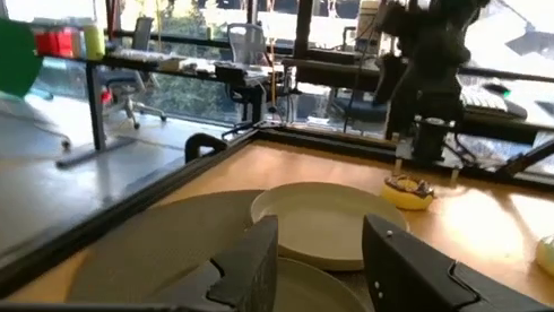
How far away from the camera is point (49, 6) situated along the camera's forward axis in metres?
3.661

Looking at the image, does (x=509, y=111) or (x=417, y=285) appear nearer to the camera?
(x=417, y=285)

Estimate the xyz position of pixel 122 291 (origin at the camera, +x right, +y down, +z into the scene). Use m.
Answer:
(-0.140, 0.123, 0.332)

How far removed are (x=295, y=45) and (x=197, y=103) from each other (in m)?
2.395

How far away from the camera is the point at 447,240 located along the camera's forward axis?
46.6 centimetres

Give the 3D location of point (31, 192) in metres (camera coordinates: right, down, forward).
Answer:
(-1.543, 0.232, 2.330)

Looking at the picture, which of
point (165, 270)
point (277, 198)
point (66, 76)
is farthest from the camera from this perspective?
point (66, 76)

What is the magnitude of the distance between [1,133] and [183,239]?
3685 millimetres

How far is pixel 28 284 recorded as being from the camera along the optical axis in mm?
334

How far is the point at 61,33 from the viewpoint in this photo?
7.988 feet

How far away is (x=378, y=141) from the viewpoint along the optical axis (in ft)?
2.701

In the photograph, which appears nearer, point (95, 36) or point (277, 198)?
point (277, 198)

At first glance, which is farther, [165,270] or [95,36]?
[95,36]

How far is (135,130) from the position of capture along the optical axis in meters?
3.479

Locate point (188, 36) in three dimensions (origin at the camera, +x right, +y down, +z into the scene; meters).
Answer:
(-0.760, -1.024, 3.202)

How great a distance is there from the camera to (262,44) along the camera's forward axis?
2.825m

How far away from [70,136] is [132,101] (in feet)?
2.079

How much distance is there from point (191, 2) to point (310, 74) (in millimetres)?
2381

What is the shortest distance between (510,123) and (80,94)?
4039 mm

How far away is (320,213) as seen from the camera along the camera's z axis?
1.643 feet

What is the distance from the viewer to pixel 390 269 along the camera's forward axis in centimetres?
8.2

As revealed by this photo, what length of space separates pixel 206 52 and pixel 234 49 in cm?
46.6

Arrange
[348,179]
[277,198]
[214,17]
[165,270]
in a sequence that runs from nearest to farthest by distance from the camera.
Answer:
[165,270]
[277,198]
[348,179]
[214,17]
